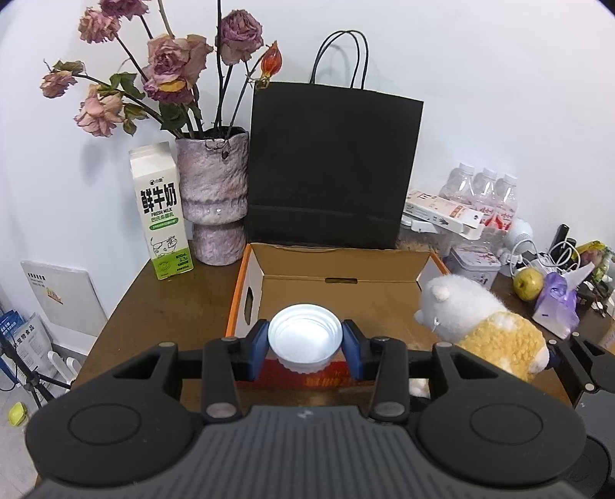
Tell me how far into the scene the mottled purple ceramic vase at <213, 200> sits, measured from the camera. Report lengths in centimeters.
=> 43.4
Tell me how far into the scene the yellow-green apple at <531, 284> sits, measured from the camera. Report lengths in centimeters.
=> 45.1
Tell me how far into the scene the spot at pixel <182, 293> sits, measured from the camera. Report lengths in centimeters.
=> 45.2
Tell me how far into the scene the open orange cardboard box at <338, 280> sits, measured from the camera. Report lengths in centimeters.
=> 51.0
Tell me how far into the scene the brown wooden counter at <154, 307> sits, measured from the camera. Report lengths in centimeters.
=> 41.6
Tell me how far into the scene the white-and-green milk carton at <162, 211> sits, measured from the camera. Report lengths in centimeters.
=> 41.8
